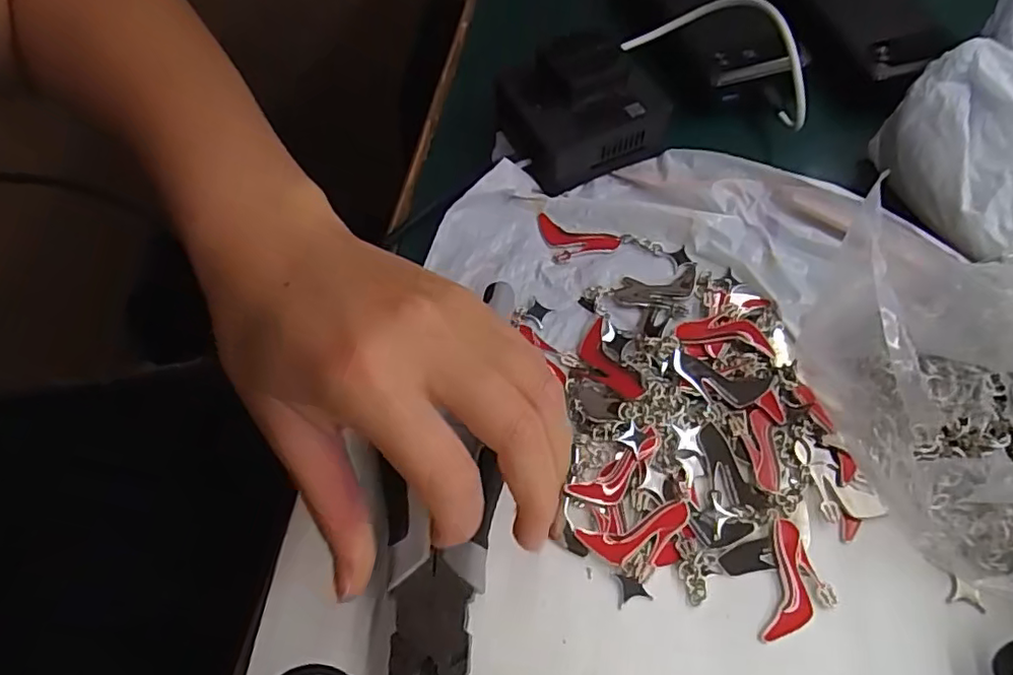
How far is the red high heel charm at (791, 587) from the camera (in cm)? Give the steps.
Edge pixels: (786, 518), (771, 642)
True size ~ 4.9 cm
Apparent size = sqrt((786 - 771)**2 + (642 - 518)**2) = 125 px
Focal length ~ 600 px
Depth = focal length * true size / apparent size = 600 * 4.9 / 125 = 23.5 cm
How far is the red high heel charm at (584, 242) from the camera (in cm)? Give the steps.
Edge pixels: (537, 221), (619, 247)
True size ~ 4.6 cm
Apparent size = sqrt((619 - 537)**2 + (247 - 221)**2) = 86 px
Depth = focal length * true size / apparent size = 600 * 4.6 / 86 = 32.1 cm
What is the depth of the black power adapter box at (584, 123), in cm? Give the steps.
Edge pixels: (516, 156), (645, 71)
True size ~ 8.6 cm
Apparent size = sqrt((645 - 516)**2 + (156 - 71)**2) = 154 px
Depth = focal length * true size / apparent size = 600 * 8.6 / 154 = 33.5 cm
